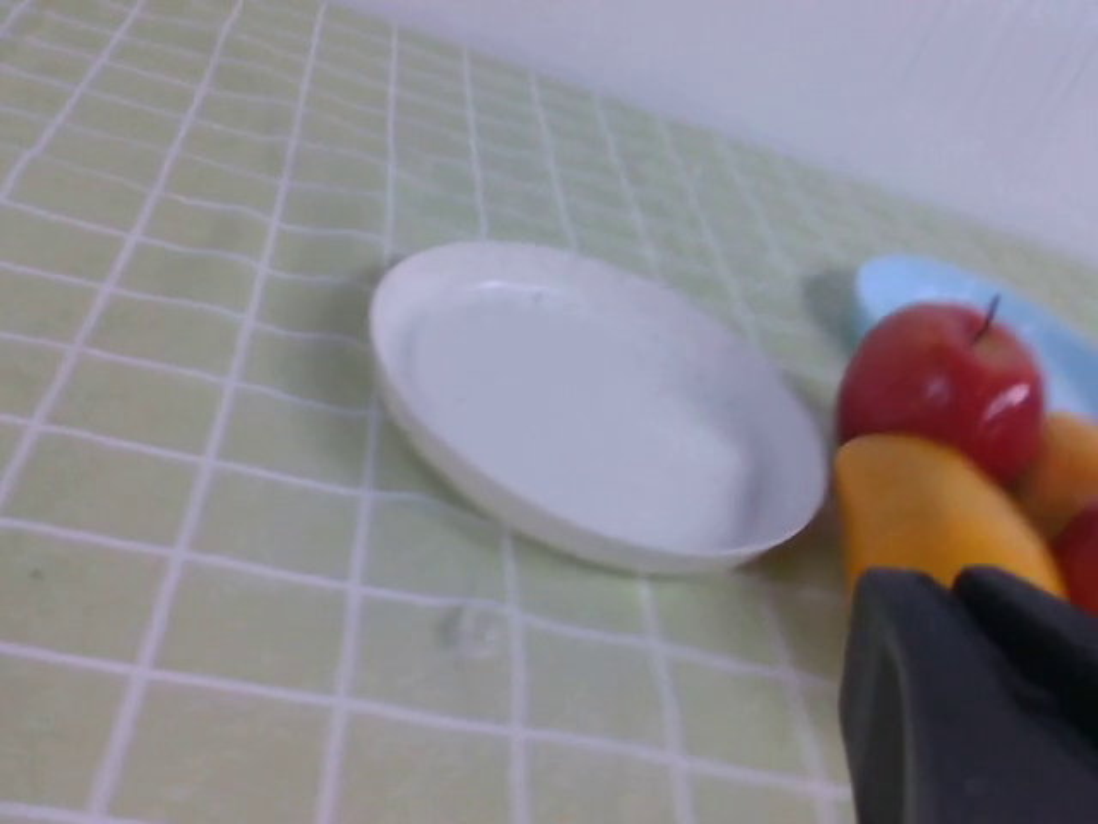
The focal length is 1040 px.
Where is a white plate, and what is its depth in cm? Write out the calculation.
Location: (584, 400)
Edge pixels: (370, 325), (821, 499)
Apparent size = sqrt((821 - 370)**2 + (499 - 325)**2) = 483 px
Physical size ~ 17.6 cm
Depth = focal length * physical size / apparent size = 1040 * 17.6 / 483 = 37.9 cm
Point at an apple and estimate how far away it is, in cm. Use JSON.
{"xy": [939, 383], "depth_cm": 40.1}
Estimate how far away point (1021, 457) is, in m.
0.412
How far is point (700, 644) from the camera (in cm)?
32.8
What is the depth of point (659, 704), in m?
0.301
